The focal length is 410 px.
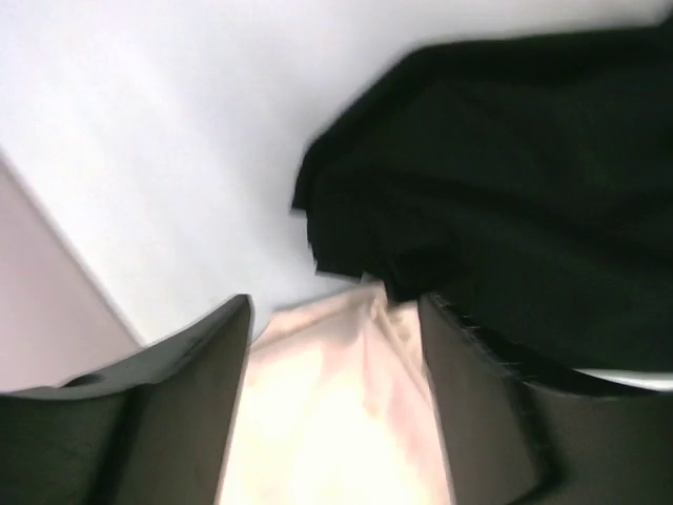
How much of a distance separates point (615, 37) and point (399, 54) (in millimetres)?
104

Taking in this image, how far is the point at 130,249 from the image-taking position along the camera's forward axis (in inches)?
13.67

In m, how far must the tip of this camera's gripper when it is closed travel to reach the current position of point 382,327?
0.116

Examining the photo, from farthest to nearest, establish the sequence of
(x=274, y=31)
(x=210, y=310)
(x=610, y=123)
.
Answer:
(x=210, y=310), (x=274, y=31), (x=610, y=123)

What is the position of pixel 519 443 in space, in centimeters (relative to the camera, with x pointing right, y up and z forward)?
(3.1, -3.2, 6.9)

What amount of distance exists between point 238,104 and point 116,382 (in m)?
0.235

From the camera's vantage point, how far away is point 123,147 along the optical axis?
1.042 feet

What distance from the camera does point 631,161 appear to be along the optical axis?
203 mm

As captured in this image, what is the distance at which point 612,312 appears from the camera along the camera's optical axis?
0.225 meters

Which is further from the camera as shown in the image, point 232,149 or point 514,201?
point 232,149

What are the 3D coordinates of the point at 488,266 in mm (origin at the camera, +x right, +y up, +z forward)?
(87, -6, 242)

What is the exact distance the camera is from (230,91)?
270 mm

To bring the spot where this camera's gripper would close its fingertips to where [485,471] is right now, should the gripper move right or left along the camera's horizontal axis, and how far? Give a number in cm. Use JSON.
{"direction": "right", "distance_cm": 3.3}

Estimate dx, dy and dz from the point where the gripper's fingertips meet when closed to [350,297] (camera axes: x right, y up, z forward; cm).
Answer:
(0.9, -1.0, 13.0)

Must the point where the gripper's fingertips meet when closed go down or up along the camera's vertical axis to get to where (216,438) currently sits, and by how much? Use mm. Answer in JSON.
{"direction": "down", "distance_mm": 30}

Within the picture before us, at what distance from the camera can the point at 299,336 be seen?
290 millimetres

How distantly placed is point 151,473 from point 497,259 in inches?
8.33

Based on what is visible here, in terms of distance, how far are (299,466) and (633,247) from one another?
0.875 feet

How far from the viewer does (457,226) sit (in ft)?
0.794

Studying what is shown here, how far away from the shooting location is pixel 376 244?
0.261 meters

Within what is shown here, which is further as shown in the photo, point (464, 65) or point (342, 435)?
point (342, 435)

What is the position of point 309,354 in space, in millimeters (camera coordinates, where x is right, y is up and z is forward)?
(-21, -67, 279)

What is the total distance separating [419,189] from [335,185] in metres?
0.053

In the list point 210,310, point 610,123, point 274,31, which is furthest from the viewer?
point 210,310

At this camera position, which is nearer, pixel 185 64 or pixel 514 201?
pixel 514 201

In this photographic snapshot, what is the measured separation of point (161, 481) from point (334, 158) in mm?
211

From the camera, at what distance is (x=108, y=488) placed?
0.063 meters
